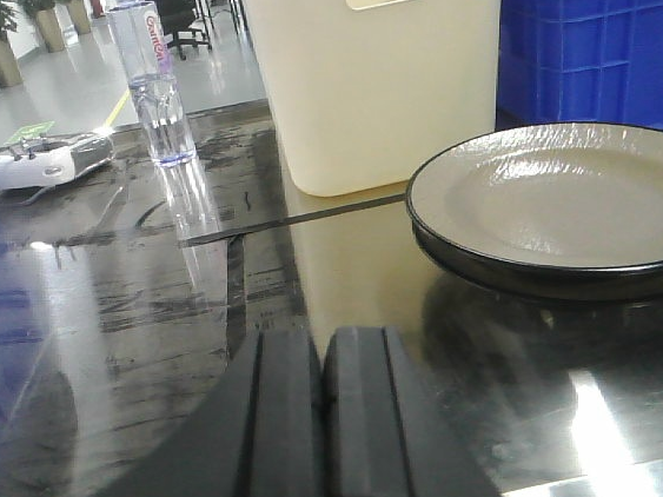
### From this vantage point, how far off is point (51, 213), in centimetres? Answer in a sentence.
Its depth is about 67.6 cm.

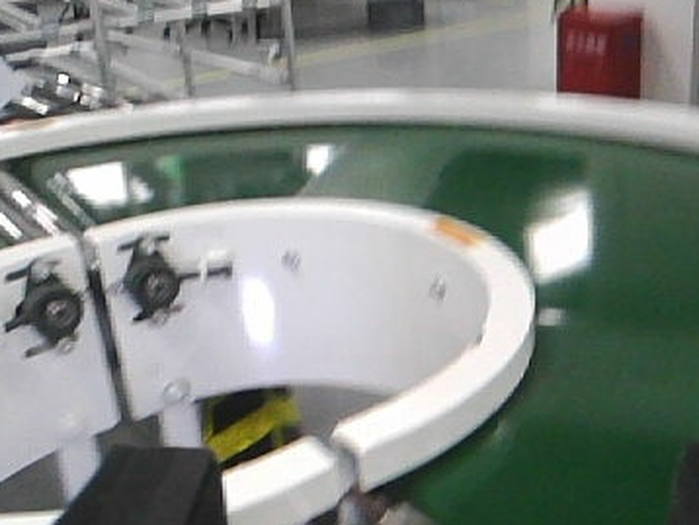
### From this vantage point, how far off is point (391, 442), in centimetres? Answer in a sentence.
Its depth is about 65.9 cm.

